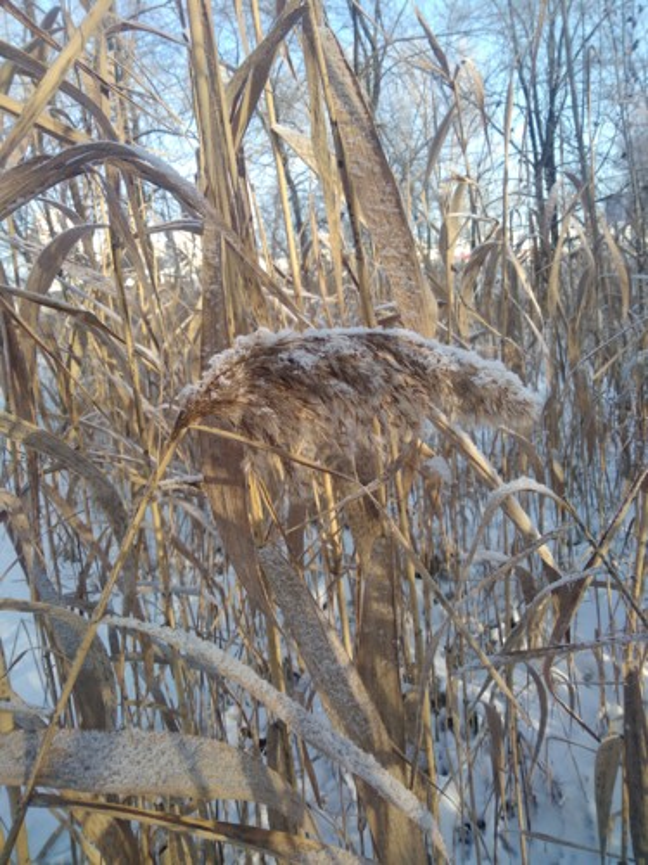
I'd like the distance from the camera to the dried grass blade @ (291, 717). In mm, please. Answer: approx. 537 mm
